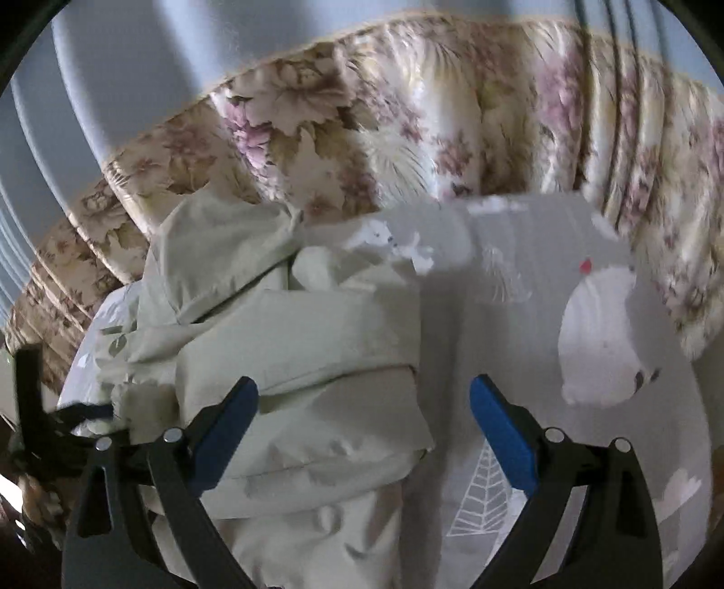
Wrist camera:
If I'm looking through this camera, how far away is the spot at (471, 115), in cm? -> 26 cm
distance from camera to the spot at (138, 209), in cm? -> 34 cm
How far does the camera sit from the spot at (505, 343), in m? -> 0.19 m
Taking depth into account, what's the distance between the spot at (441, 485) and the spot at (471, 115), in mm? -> 367 mm
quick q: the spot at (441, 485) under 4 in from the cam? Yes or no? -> no
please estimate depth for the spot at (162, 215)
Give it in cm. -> 37 cm
